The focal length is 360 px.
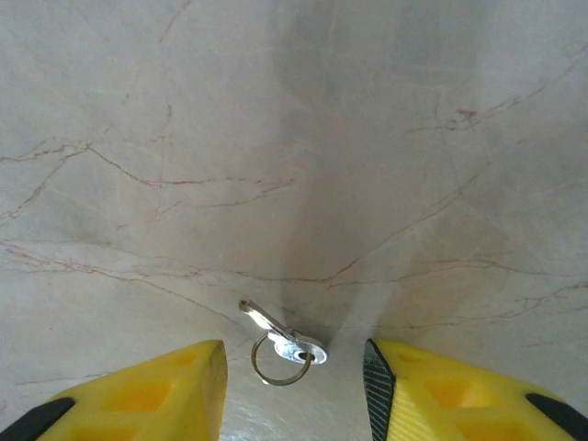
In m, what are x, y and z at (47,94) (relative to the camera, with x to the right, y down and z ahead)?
(-0.052, -0.027, 0.076)

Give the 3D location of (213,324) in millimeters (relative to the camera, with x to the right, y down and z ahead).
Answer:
(-21, 28, 100)

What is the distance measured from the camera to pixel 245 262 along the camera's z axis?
3.39 inches

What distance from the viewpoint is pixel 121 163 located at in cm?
8.1

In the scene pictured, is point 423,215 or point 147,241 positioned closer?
point 423,215

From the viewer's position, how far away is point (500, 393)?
64 millimetres

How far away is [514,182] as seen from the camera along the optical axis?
63 mm

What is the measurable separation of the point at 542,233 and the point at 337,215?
0.04 metres

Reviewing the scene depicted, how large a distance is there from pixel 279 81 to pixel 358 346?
6.6 cm

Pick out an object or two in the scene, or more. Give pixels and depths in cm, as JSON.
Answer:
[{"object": "key", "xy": [283, 343], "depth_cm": 9.3}, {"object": "bench", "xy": [277, 138], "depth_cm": 7.0}]

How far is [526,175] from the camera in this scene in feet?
0.20

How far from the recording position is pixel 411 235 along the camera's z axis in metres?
0.07

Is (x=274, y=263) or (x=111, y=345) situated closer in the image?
(x=274, y=263)

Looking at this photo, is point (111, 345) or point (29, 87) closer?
point (29, 87)

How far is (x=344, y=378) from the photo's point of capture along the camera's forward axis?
9.8cm

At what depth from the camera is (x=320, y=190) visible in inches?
2.86

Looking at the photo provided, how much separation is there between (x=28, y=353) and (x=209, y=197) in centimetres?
10.7

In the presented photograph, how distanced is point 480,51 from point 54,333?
142mm
